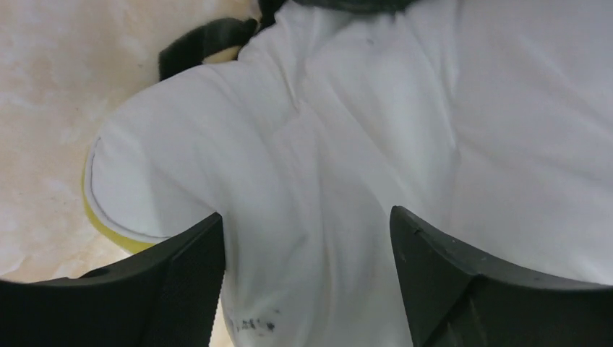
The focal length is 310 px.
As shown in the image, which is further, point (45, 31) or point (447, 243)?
point (45, 31)

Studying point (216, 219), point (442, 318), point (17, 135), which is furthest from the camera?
point (17, 135)

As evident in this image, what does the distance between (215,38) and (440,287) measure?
0.309 meters

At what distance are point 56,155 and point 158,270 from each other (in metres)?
0.250

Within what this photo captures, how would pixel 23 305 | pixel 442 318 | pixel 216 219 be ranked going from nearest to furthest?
pixel 23 305 → pixel 442 318 → pixel 216 219

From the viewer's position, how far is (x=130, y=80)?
0.278m

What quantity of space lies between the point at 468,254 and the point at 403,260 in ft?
0.108

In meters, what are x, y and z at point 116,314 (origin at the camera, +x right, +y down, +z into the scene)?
(-0.038, 0.028, 0.061)

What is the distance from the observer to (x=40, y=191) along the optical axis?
0.252 m

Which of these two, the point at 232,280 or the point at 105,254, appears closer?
the point at 232,280

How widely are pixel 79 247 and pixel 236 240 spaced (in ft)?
0.677

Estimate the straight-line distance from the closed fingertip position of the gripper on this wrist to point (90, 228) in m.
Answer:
0.236

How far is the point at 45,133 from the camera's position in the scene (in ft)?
0.818

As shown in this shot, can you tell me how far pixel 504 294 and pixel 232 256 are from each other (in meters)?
0.122

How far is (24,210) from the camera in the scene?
24.8cm

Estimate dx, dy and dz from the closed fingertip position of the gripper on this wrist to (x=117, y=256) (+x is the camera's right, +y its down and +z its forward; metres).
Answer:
(-0.182, 0.058, 0.141)

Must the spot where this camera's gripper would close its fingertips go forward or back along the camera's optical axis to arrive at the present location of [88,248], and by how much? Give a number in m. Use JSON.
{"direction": "forward", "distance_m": 0.127}

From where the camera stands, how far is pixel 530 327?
54mm

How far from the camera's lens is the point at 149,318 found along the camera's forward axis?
0.239 feet

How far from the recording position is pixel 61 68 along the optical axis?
0.250 m

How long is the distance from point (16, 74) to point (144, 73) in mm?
88

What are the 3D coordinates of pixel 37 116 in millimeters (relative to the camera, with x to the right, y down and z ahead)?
(-219, -46, 246)

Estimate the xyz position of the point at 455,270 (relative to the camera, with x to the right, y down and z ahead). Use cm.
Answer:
(3.8, 2.6, 8.3)

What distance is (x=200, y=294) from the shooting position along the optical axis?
0.106 m

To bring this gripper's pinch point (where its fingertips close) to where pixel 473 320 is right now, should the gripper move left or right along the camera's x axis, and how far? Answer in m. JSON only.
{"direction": "right", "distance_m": 0.038}

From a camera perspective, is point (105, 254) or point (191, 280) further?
point (105, 254)

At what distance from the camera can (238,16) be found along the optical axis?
32.5 centimetres
